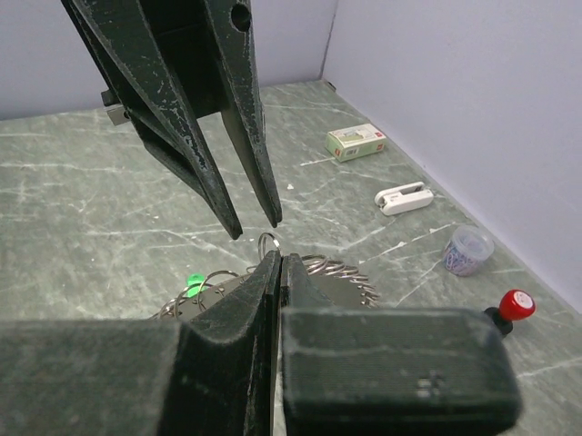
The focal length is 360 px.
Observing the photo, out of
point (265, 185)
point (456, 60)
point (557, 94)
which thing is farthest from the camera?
point (456, 60)

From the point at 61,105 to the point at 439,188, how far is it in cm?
73.7

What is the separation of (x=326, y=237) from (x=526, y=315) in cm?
27.9

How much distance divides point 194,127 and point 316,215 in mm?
449

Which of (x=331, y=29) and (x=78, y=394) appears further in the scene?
(x=331, y=29)

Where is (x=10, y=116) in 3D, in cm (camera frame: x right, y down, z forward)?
(-51.6, -17.7, 63.4)

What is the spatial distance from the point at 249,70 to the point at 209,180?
0.05 meters

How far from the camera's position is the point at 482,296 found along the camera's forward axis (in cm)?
52.4

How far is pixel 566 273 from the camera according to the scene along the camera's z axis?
55.3cm

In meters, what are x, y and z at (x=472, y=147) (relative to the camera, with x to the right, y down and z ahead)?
(0.310, -0.121, 0.630)

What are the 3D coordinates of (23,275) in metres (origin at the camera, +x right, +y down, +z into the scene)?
(-0.335, 0.073, 0.431)

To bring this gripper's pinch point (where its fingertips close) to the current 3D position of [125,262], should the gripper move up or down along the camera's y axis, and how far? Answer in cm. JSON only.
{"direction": "down", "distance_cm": 4.5}

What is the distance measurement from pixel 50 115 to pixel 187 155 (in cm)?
66.5

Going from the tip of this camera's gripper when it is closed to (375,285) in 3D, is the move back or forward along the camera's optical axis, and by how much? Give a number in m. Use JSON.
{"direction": "forward", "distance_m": 0.357}

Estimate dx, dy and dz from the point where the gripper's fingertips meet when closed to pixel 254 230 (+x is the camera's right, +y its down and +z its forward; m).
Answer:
(-0.063, 0.005, 0.390)

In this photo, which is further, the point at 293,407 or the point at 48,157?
the point at 48,157

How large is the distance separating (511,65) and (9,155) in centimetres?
79.2

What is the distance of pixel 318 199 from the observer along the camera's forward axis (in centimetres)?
60.7

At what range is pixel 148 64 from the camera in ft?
0.42

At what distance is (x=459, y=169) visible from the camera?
2.182 ft

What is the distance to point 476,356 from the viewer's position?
31mm

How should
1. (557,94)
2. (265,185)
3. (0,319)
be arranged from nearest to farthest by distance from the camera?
(265,185) → (0,319) → (557,94)

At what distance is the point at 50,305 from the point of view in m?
0.41

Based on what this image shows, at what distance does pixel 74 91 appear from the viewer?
65.9cm

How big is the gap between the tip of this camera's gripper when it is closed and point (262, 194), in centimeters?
2.9

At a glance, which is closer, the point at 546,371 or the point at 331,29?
the point at 546,371

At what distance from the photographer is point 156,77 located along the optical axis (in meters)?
0.13
